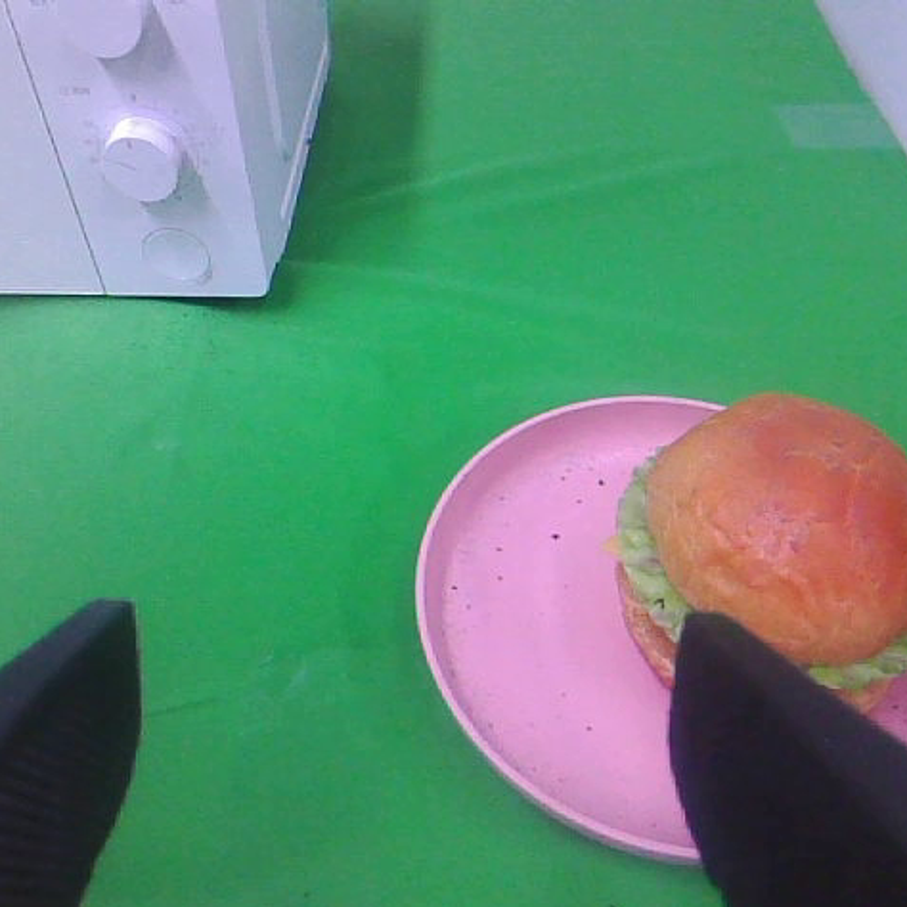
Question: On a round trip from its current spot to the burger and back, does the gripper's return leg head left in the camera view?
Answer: yes

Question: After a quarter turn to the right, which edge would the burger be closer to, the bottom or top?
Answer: bottom

